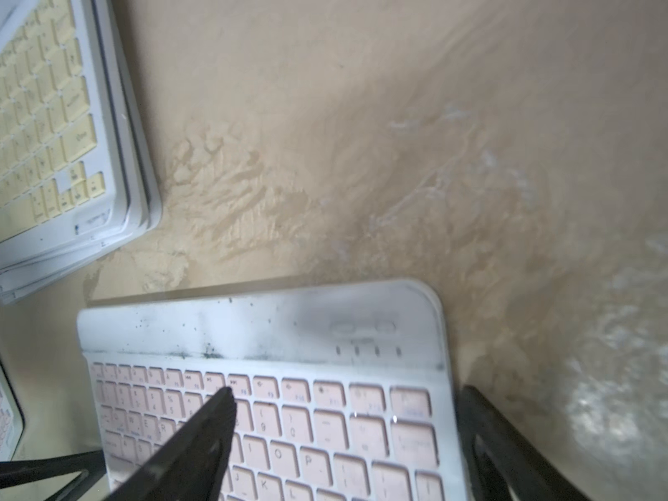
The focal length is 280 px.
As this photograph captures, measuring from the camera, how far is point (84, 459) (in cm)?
21.2

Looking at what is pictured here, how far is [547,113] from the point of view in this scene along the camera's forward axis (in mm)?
79

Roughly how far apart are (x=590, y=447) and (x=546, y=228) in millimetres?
62

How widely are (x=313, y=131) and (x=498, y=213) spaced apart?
0.246ft

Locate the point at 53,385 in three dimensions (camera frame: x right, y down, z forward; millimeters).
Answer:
(-239, 107, 251)

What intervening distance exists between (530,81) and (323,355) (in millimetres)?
113

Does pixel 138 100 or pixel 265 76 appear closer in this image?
pixel 265 76

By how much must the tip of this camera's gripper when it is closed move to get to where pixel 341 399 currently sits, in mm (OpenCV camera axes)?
(-2, 6, 18)

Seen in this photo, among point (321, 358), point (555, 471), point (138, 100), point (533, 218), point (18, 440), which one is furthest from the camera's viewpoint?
point (18, 440)

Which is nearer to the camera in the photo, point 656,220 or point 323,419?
point 656,220

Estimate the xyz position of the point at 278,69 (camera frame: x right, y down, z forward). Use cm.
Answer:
(-2.3, -7.1, 11.9)

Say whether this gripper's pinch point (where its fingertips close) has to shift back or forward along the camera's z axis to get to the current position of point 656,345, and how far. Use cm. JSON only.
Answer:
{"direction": "back", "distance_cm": 2.3}

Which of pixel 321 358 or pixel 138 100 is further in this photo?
pixel 138 100

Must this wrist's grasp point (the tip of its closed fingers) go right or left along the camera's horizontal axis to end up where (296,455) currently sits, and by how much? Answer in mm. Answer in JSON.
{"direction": "left", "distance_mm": 21}

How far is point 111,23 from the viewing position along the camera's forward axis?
0.155 metres

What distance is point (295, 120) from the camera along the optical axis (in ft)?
0.388

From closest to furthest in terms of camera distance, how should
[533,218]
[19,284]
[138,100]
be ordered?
[533,218] → [138,100] → [19,284]

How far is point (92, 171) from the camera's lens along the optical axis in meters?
0.146

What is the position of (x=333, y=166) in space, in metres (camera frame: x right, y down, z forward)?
(0.000, -0.031, 0.112)

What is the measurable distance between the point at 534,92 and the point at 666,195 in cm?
4.2

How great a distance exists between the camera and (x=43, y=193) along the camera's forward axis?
17.3 cm

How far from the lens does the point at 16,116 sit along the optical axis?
6.96 inches

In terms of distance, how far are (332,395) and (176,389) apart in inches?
4.14

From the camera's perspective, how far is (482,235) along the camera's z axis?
8.9cm

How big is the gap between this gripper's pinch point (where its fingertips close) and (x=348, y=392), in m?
0.016

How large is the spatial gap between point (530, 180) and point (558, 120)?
0.055ft

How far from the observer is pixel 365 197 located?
107 mm
